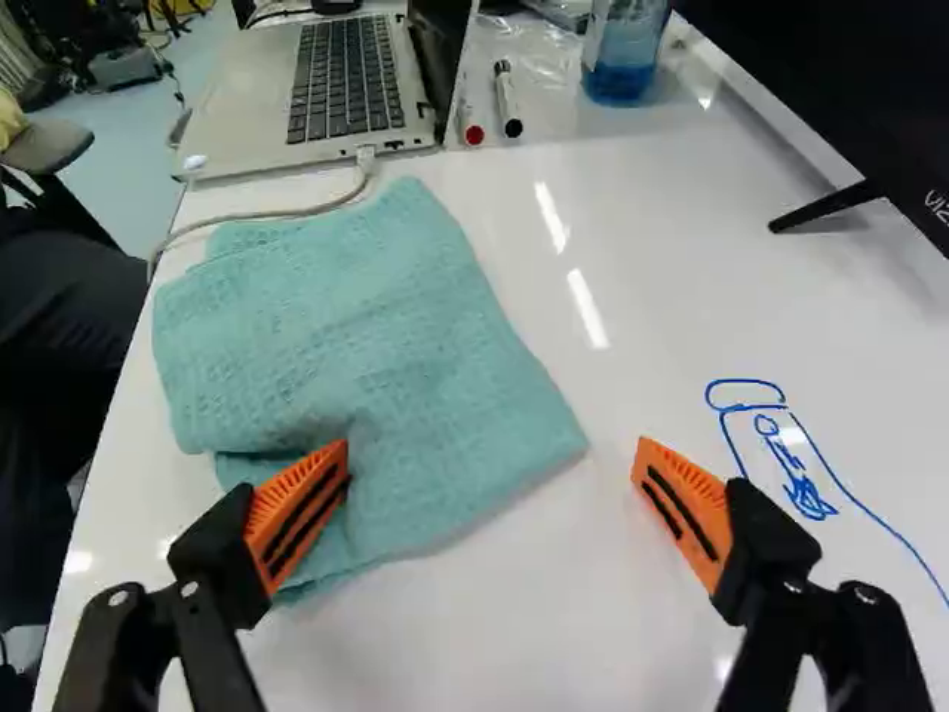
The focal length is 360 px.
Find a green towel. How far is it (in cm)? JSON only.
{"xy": [356, 358], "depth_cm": 17.7}
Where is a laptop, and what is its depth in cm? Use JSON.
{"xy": [319, 88], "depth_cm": 34.8}
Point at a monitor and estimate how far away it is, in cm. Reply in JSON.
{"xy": [845, 88], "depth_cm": 22.5}
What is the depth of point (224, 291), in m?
0.213
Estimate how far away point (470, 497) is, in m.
0.160
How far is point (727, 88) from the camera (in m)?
0.365
